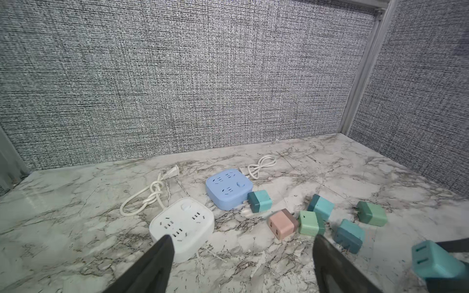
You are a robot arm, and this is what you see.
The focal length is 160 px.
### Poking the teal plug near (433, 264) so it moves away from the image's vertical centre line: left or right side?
left

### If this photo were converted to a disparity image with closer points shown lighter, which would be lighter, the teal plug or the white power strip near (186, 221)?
the teal plug

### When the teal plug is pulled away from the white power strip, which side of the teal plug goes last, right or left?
left

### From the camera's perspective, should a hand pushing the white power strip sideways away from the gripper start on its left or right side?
right

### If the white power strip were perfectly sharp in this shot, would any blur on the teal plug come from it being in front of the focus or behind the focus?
in front of the focus

